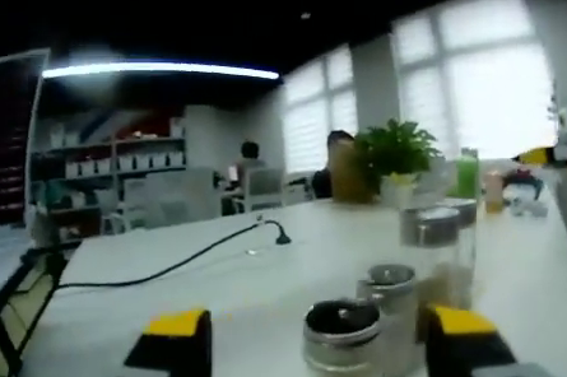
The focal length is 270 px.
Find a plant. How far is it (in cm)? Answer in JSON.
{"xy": [399, 148], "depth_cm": 102.0}
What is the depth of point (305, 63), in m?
3.937
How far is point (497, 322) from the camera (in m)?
0.207
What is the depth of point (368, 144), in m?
1.073
